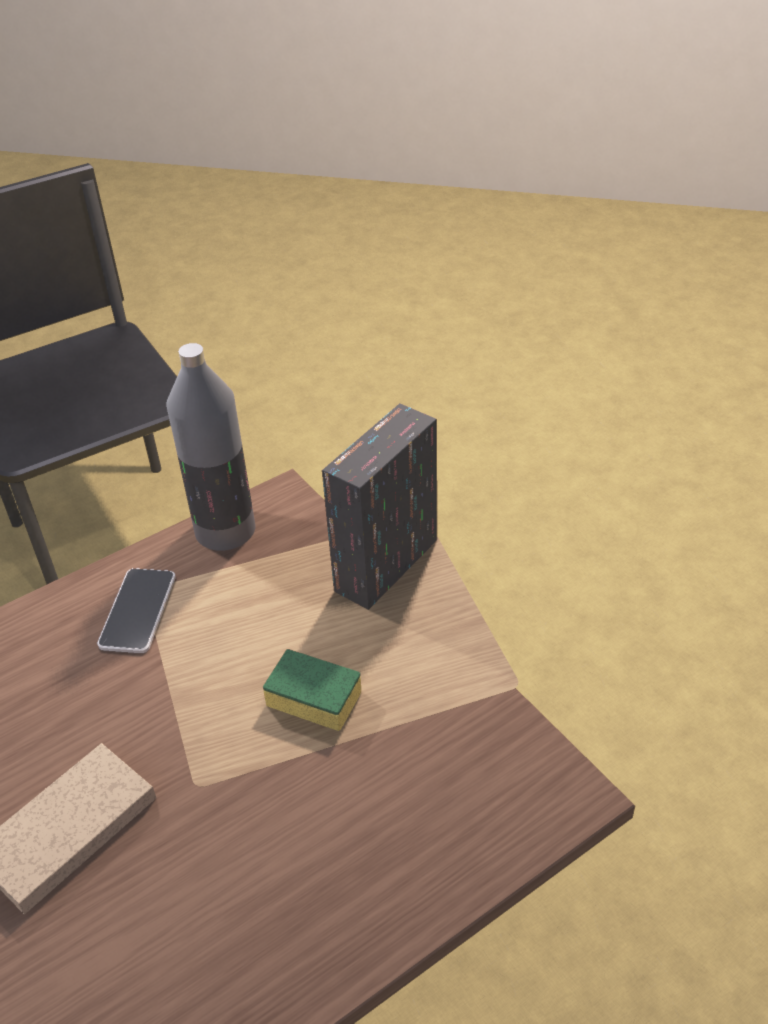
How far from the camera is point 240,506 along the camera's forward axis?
1.478m

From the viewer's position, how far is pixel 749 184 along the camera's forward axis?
3.704m

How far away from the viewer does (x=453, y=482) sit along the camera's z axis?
2772 millimetres

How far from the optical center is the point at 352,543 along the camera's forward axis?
1351 mm

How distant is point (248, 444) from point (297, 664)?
1669mm

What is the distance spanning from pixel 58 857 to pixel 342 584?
0.488m

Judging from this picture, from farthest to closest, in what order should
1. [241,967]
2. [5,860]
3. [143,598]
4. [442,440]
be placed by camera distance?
1. [442,440]
2. [143,598]
3. [5,860]
4. [241,967]

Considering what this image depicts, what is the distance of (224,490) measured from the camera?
1.442 metres

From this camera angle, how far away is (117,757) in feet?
4.061

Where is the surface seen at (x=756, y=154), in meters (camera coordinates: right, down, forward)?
(1.266, -1.215, 3.629)

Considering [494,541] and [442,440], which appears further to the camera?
[442,440]

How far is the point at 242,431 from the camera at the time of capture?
9.705ft

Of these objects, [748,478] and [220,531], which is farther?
[748,478]

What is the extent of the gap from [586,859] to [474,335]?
174.0 centimetres

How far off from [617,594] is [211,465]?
1333mm

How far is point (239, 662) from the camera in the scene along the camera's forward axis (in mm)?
1365

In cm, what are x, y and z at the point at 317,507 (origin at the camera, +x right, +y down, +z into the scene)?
(-9.8, -0.7, 157.3)
